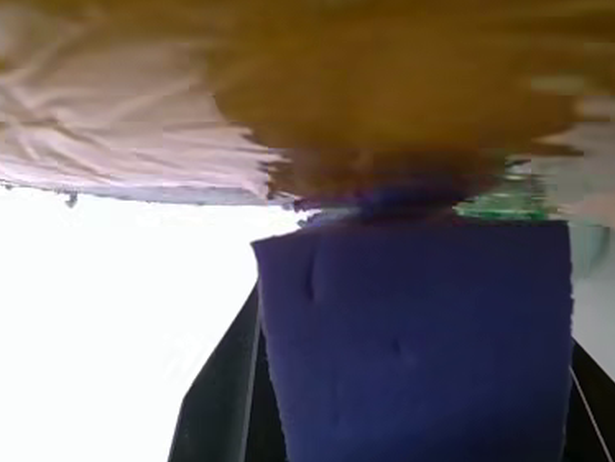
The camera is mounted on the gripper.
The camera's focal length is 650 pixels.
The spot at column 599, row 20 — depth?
3.8 cm

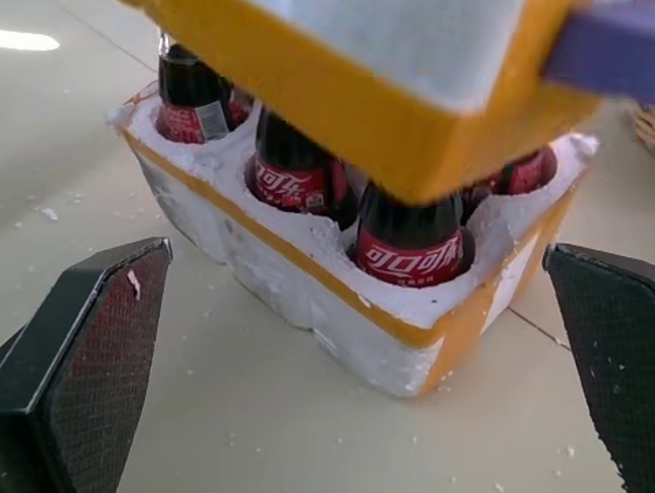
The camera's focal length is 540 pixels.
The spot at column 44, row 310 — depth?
6.8 cm

